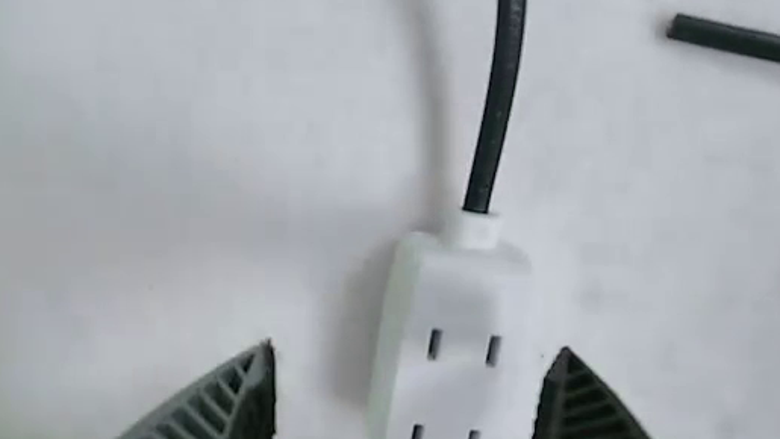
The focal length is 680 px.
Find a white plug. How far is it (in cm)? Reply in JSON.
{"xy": [453, 318], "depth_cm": 13.6}
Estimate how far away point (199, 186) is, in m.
0.149
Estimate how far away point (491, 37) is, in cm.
13.7
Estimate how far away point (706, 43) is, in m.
0.134
